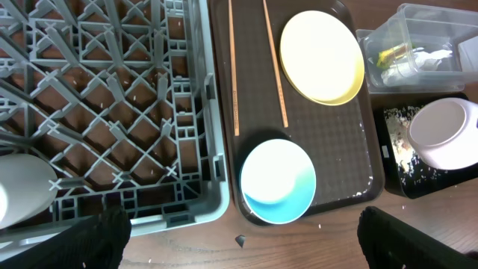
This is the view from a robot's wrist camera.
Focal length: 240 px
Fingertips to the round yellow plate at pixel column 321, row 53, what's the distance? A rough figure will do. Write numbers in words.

Forty-five centimetres.

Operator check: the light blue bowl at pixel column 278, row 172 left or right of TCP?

Right.

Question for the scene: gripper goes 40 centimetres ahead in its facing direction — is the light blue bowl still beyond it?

No.

